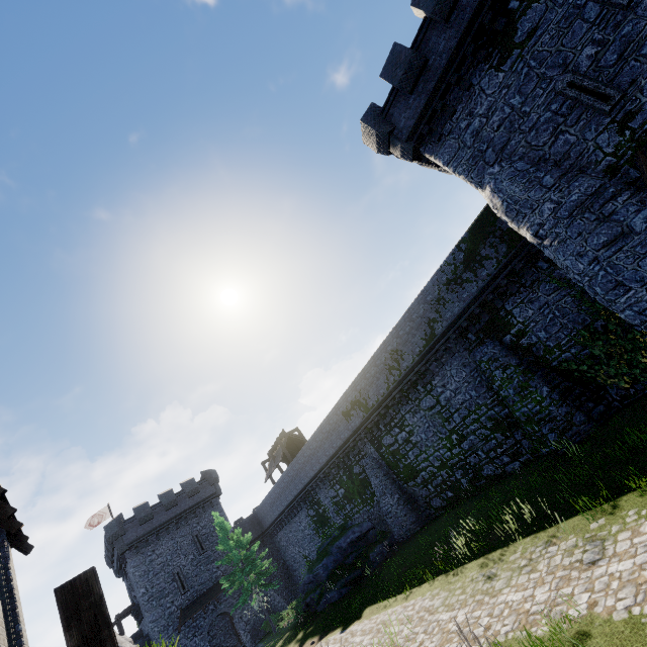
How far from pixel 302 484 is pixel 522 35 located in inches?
1365

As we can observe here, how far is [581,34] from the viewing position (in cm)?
1071

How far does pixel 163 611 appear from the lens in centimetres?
3022

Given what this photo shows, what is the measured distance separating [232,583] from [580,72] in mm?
38659

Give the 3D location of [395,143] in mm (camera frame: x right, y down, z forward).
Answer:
(3448, -8607, 15430)

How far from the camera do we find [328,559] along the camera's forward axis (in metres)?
23.5

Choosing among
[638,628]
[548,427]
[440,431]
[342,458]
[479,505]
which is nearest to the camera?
[638,628]

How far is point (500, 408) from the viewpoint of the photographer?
1778 cm

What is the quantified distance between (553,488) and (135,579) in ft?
124

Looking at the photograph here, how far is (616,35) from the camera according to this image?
10.2 metres

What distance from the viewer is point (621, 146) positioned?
10539mm

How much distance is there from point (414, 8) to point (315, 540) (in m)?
40.7

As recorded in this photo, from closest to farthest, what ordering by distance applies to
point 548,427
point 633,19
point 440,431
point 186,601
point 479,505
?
point 633,19 → point 548,427 → point 479,505 → point 440,431 → point 186,601

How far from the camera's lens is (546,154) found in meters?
11.9

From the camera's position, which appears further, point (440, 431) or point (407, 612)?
point (440, 431)

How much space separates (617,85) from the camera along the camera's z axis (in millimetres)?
10359

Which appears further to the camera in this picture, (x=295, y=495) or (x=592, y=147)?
(x=295, y=495)

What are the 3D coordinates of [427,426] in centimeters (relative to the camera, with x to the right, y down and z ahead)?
(683, 677, 2133)

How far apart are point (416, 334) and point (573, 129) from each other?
39.0 feet

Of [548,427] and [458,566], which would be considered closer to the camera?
[458,566]

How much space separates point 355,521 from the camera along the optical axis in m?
28.2

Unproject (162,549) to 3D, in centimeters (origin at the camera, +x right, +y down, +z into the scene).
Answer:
(-1662, 2329, 3334)

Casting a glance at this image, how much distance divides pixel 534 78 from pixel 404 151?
5291 mm
